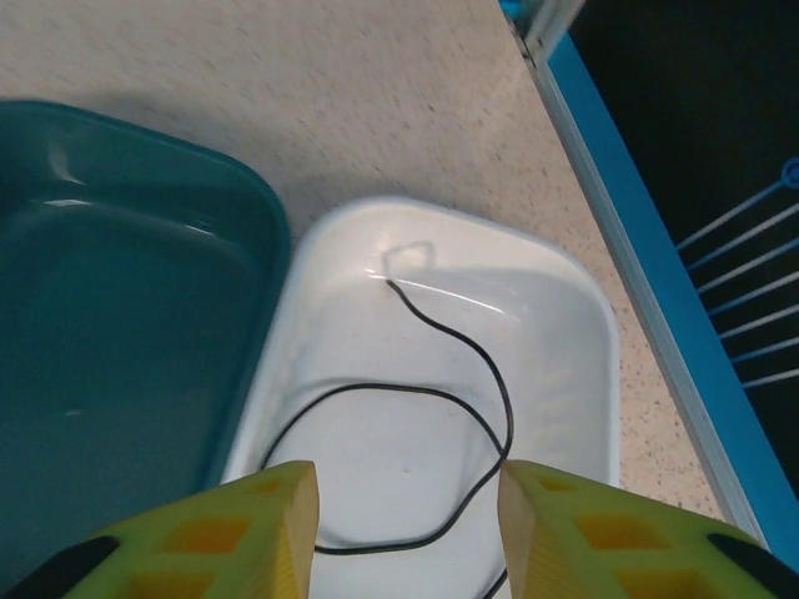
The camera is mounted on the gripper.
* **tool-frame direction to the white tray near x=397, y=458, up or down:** down
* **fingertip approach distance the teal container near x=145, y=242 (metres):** 0.187
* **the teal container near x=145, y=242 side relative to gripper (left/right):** left
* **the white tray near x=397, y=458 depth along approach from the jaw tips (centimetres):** 12.8
